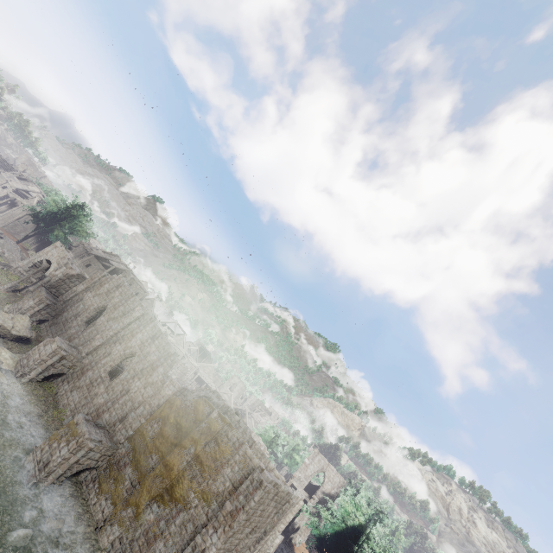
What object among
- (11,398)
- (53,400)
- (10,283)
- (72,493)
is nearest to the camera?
(72,493)

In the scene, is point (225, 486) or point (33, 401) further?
point (33, 401)

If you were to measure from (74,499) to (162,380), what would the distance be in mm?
8459

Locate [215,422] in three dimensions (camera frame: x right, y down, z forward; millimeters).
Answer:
(-4320, 10387, 19609)

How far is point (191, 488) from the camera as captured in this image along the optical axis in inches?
691

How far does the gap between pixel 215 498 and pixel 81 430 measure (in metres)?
9.68

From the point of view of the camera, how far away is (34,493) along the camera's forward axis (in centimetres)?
1631

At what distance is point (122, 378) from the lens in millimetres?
23844

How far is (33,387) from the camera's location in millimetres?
23016

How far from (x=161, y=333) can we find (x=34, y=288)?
2017 centimetres

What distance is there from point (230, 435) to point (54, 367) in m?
17.2

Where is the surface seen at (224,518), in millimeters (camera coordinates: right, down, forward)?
(-3040, 14043, 16078)

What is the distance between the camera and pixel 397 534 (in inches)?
2013

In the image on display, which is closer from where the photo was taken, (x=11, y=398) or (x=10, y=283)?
(x=11, y=398)

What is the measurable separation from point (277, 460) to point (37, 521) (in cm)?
4606

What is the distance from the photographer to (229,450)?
18547 mm

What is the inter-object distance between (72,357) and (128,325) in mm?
5103

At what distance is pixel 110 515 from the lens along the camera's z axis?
56.2ft

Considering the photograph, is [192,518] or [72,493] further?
[72,493]

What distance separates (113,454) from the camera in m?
19.8

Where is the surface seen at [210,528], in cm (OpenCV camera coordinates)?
(-379, 1445, 1587)

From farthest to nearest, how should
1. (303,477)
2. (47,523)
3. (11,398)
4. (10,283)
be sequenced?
1. (303,477)
2. (10,283)
3. (11,398)
4. (47,523)

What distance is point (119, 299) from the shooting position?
30500mm
